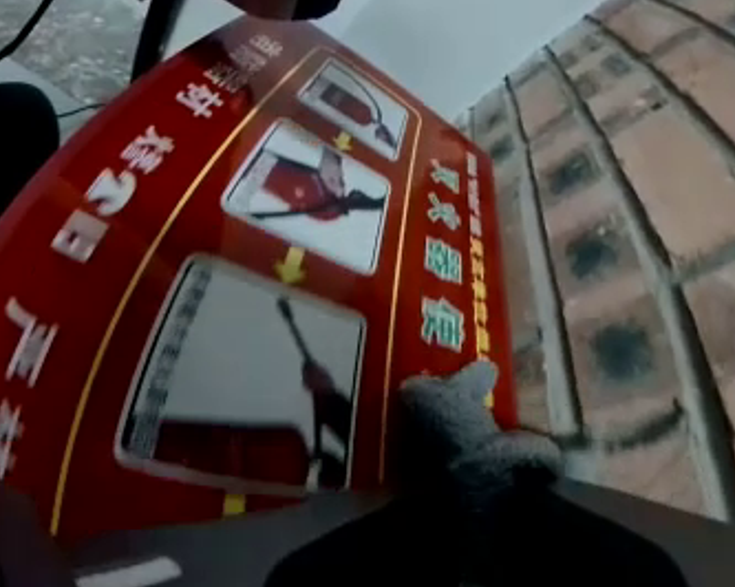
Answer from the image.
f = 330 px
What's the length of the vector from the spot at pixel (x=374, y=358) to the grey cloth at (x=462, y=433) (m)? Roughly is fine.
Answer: 0.04 m.
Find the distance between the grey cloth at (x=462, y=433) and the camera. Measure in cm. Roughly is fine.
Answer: 10 cm.
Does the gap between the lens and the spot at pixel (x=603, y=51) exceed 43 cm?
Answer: No.
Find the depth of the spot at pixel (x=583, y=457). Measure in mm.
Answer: 112 mm.
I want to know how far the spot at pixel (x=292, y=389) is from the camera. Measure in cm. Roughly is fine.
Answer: 10 cm.
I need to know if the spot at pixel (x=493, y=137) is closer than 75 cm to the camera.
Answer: Yes.
